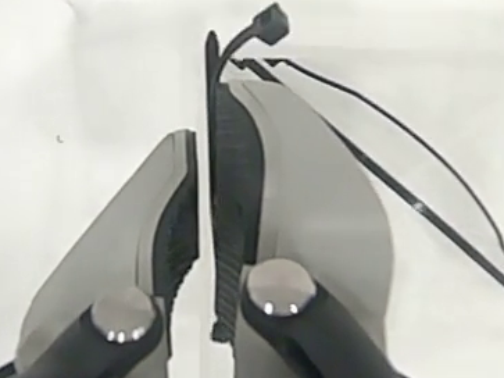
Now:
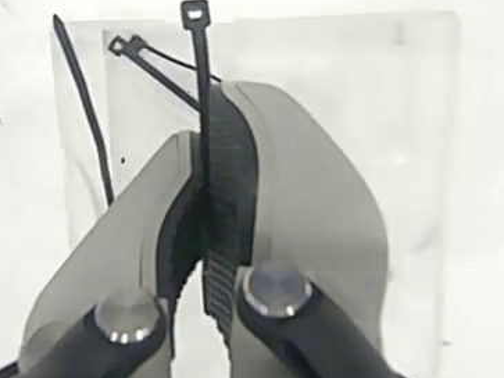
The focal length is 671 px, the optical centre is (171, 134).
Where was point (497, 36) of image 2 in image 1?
out of view
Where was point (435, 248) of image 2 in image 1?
out of view
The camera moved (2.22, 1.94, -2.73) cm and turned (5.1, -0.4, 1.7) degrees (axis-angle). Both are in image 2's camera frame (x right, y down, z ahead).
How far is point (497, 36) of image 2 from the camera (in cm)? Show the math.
Match in image 1: out of view, so can't triangulate
Estimated depth ≈ 17.6 cm
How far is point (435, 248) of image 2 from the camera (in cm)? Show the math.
Match in image 1: out of view, so can't triangulate
Estimated depth ≈ 19.0 cm
